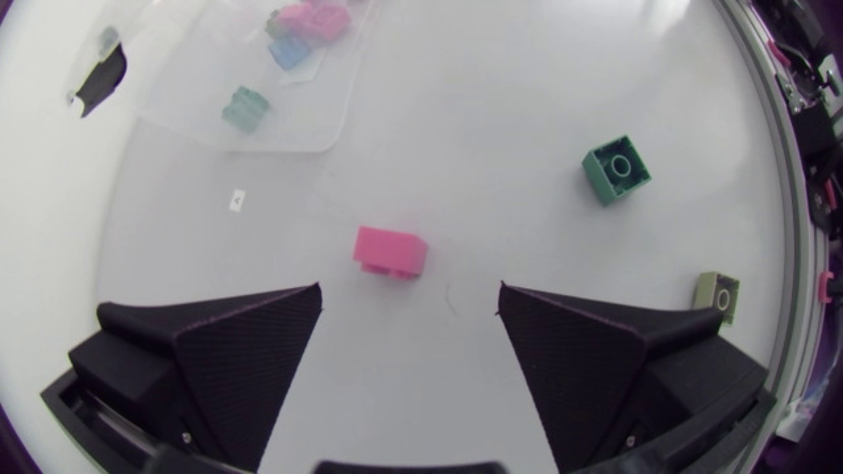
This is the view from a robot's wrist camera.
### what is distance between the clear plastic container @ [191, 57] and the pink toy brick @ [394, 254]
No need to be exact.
25 centimetres

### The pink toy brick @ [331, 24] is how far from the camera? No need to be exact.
24 centimetres

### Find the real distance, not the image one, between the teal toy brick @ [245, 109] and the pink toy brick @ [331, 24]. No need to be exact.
12 centimetres

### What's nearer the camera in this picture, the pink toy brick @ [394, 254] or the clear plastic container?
The pink toy brick

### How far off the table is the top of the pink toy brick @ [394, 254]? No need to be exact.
3 centimetres

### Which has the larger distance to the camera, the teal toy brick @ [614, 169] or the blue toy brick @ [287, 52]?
The blue toy brick

